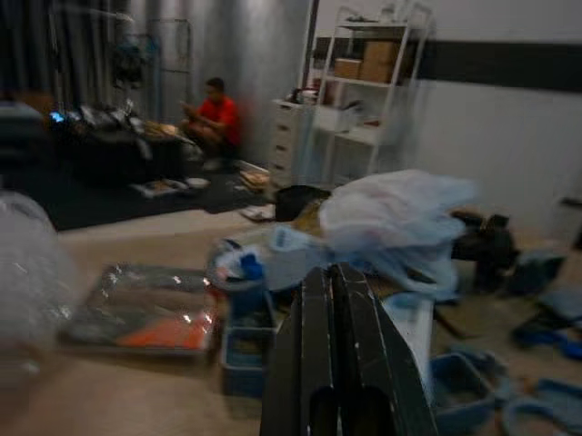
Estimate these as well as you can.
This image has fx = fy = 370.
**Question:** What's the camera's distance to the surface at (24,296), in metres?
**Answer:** 0.302 m

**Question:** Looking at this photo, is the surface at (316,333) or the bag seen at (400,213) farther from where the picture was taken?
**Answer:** The bag seen at (400,213)

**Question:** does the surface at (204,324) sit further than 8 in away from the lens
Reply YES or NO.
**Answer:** YES

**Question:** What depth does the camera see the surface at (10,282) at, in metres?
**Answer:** 0.291 m

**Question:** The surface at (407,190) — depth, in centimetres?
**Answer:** 44.8 cm

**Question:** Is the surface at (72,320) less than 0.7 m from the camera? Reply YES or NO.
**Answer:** YES

